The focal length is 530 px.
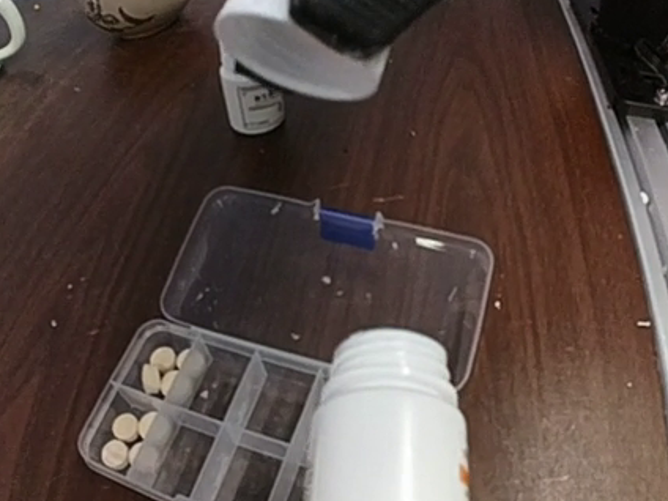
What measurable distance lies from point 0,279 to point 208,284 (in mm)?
125

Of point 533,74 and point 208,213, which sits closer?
point 208,213

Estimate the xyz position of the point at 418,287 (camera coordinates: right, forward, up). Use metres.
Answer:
(0.036, 0.227, -0.016)

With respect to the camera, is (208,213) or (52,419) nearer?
(52,419)

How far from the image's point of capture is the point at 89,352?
218mm

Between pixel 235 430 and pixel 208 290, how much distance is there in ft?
0.25

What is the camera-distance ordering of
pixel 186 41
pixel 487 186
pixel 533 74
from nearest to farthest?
pixel 487 186 → pixel 533 74 → pixel 186 41

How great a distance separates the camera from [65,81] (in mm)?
390

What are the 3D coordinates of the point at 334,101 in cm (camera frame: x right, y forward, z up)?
(0.0, 32.7, 9.4)

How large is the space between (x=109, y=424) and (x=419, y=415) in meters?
0.15

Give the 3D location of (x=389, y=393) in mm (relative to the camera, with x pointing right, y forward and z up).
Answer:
(10, 95, -26)

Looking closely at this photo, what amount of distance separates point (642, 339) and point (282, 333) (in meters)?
0.15

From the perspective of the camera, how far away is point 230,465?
17.5 cm

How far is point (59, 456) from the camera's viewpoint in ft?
0.61

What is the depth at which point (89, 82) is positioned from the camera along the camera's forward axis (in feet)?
1.25

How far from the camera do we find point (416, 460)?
0.283ft

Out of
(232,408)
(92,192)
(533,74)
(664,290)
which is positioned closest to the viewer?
(232,408)

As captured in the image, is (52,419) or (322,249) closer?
(52,419)

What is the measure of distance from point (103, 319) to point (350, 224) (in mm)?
122

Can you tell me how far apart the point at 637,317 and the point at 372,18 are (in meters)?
0.20

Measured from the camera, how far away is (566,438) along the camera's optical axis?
176 millimetres

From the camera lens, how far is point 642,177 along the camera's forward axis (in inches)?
10.54

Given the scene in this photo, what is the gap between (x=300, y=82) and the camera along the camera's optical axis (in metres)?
0.09
